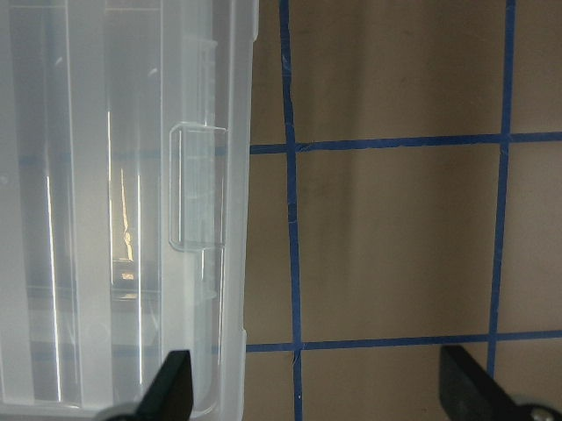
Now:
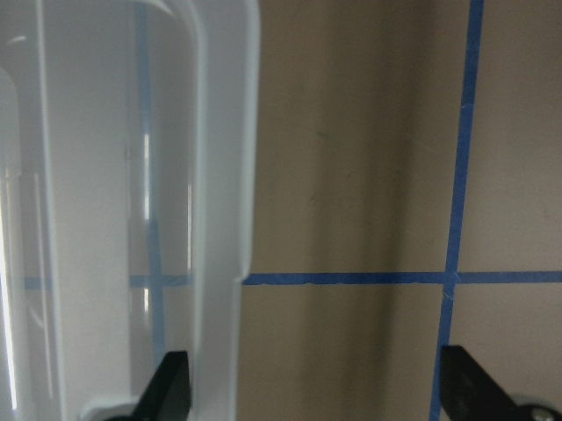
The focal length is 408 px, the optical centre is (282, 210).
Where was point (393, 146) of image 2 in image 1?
[459, 38]
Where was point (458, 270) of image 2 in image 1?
[511, 132]
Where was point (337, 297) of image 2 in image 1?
[422, 156]
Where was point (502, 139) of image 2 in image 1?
[537, 30]
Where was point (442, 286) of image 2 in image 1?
[499, 145]
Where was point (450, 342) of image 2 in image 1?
[507, 190]
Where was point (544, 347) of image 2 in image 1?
out of view
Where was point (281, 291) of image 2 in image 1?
[380, 153]
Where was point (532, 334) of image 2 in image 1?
out of view
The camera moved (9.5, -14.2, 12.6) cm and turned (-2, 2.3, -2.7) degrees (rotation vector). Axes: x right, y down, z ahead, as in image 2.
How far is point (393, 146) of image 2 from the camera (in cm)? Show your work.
Same point in image 1: (459, 38)
Lens distortion: small
Without the rotation = (459, 38) rotated by (2, -2.3, 2.7) degrees = (451, 32)
Shift in y = 32 - 146 = -114 px
Pixels from centre = 32 - 210 = -178 px
Depth = (focal length * move down - pixels from centre * move ahead) / shift = (408 * (-14.2) - (-178) * 12.6) / (-114) = (-5793.6 - (-2242.8)) / (-114) = -3550.8 / (-114) = 31.1 cm
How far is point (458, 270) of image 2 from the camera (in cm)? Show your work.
Same point in image 1: (511, 132)
Lens distortion: small
Without the rotation = (511, 132) rotated by (2, -2.3, 2.7) degrees = (495, 129)
Shift in y = 129 - 270 = -141 px
Pixels from centre = 129 - 210 = -81 px
Depth = (focal length * move down - pixels from centre * move ahead) / shift = (408 * (-14.2) - (-81) * 12.6) / (-141) = (-5793.6 - (-1020.6)) / (-141) = -4773 / (-141) = 33.9 cm
